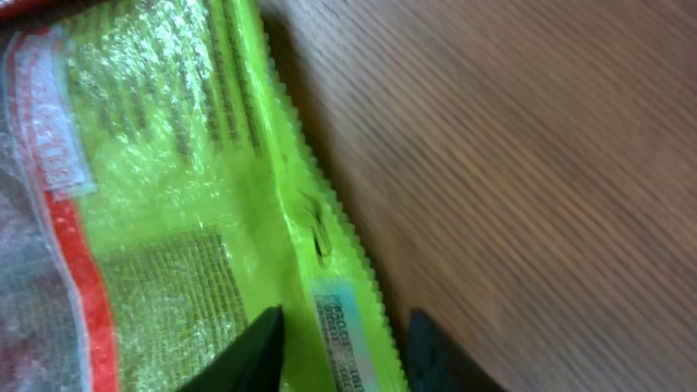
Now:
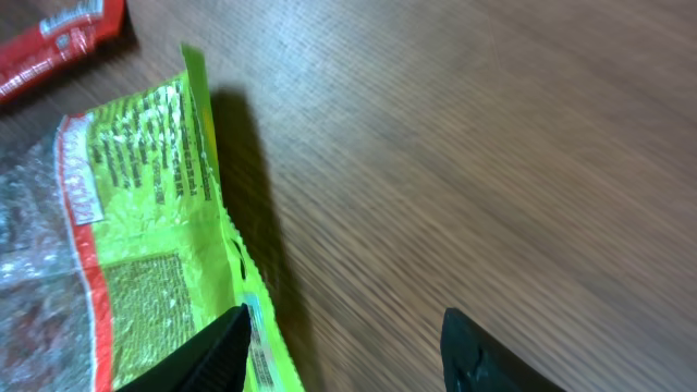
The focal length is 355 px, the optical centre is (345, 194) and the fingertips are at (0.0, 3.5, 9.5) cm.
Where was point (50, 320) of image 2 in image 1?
[14, 347]
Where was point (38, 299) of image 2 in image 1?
[3, 316]
